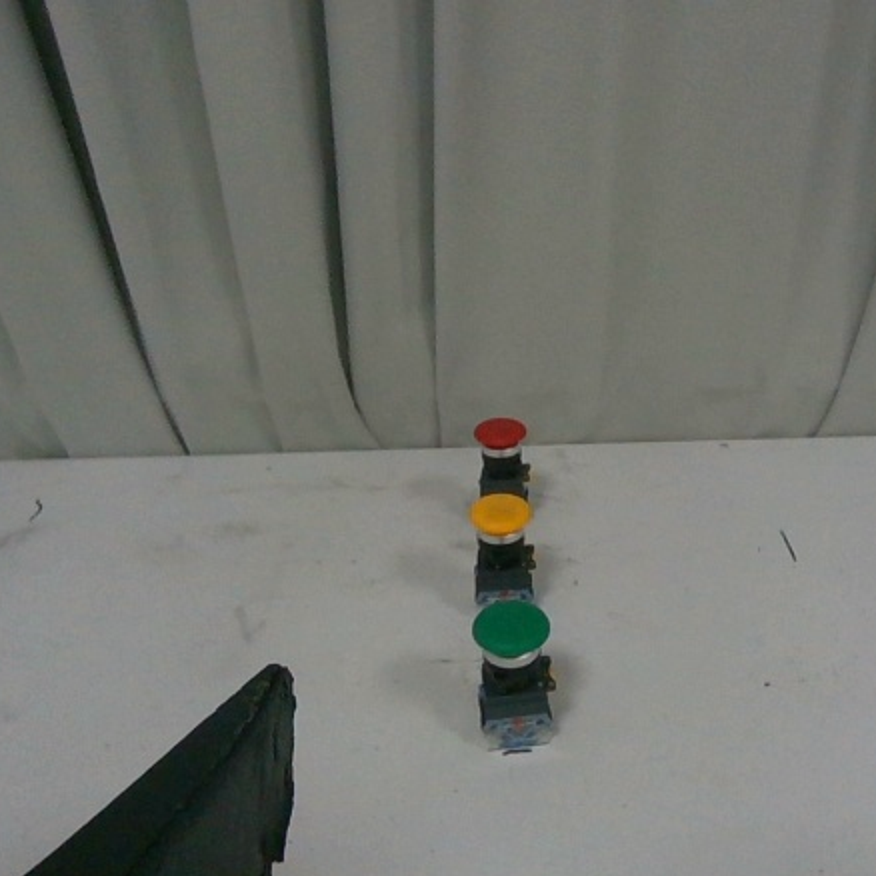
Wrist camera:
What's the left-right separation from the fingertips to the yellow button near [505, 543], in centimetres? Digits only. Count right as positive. -2.0
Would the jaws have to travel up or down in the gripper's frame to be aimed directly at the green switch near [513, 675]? down
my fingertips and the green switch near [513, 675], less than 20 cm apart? no
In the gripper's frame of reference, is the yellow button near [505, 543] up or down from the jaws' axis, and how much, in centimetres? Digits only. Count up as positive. -19.8
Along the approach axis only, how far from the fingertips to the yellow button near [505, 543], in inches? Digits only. 12.7
